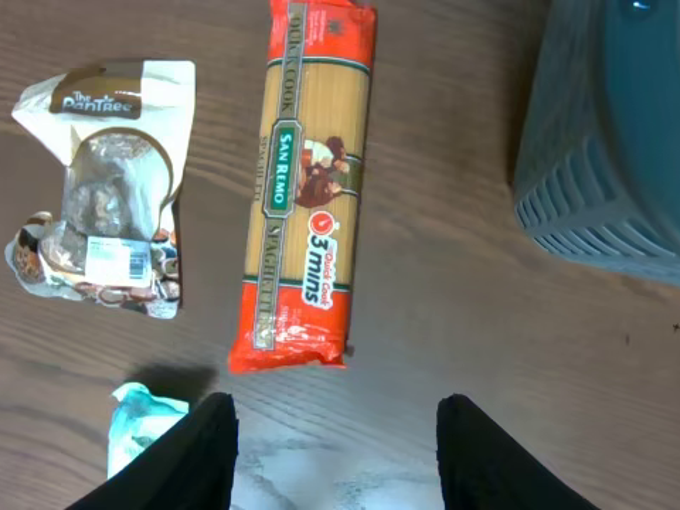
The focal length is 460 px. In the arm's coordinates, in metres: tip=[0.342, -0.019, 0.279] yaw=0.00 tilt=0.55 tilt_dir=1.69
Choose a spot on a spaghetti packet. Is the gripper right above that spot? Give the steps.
Spaghetti packet: at (296, 285)
Where the gripper would land: (359, 329)
Gap right in the image ≈ -0.049 m
Gap up in the image ≈ 0.035 m
Image right, in the arm's axes = (cos(yaw), sin(yaw)) = (cos(0.00), sin(0.00)) = (1.000, 0.000)
Image up, in the arm's axes = (-sin(yaw), cos(yaw)) = (0.000, 1.000)
Move = gap right × image right + gap up × image up = -0.049 × (1.000, 0.000) + 0.035 × (0.000, 1.000) = (-0.049, 0.035) m
New position = tip + move = (0.342, -0.019) + (-0.049, 0.035) = (0.293, 0.016) m
Distance to move = √((-0.049)² + 0.035²) = 0.060 m
Lined up (within 0.02 m)? 0.060 ≥ 0.02, so no
